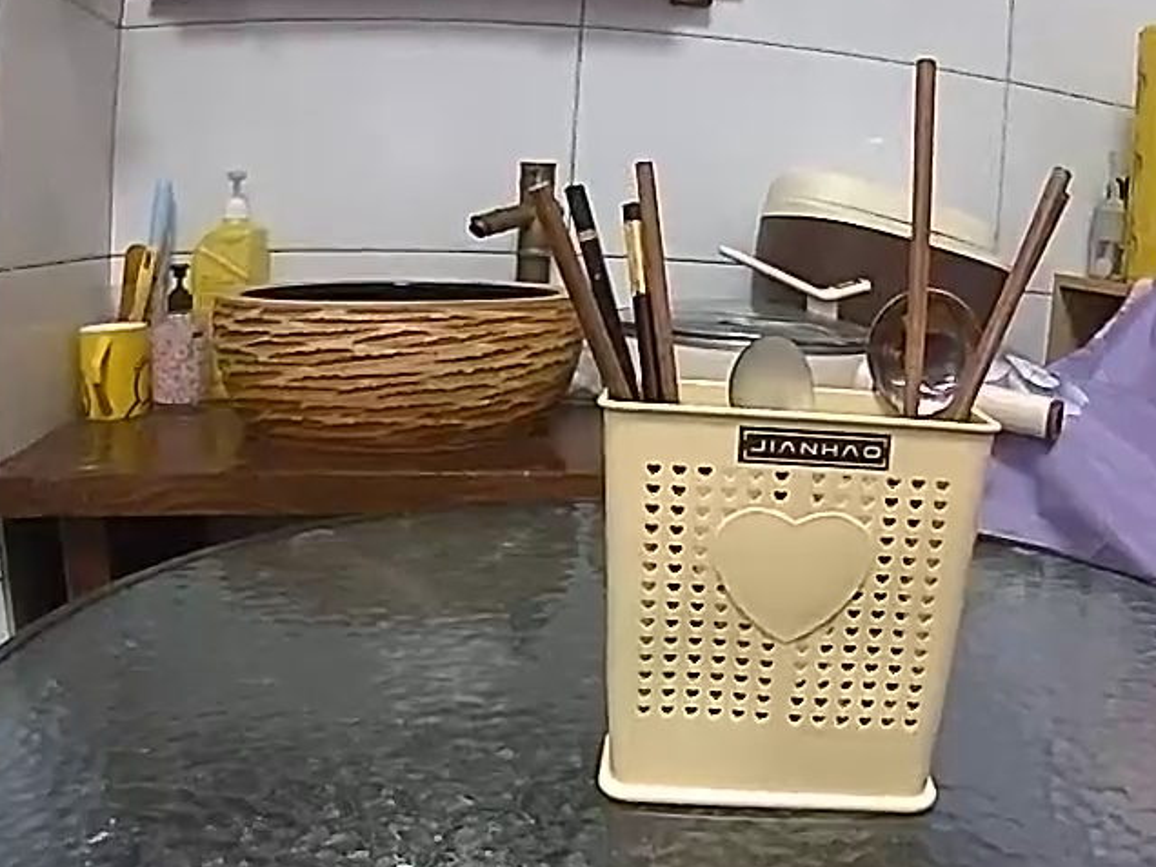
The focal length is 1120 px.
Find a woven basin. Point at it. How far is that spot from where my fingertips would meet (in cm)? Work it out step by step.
Where the fingertips would meet: at (677, 863), depth ≈ 13.1 cm
Woven basin: at (373, 362), depth ≈ 95.8 cm
Forward = object depth - fingertip depth = 95.8 - 13.1 = 82.7 cm
Right of the fingertips ≈ -27.3 cm
Down from the fingertips ≈ -22.2 cm
Distance = sqrt(forward^2 + right^2 + down^2) = sqrt(82.7^2 + (-27.3)^2 + (-22.2)^2) = 89.9 cm
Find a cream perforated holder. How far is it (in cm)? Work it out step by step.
Pixel: (787, 558)
Opposite edges: (608, 591), (962, 603)
Apparent size = sqrt((962 - 608)^2 + (603 - 591)^2) = 354 px
Real size ≈ 13.1 cm
Depth = focal length * real size / apparent size = 1120 * 13.1 / 354 = 41.4 cm
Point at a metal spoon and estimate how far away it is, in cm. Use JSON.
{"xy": [767, 378], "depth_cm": 39.3}
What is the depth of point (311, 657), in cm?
55.6
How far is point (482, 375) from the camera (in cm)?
100.3
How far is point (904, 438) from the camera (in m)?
0.386
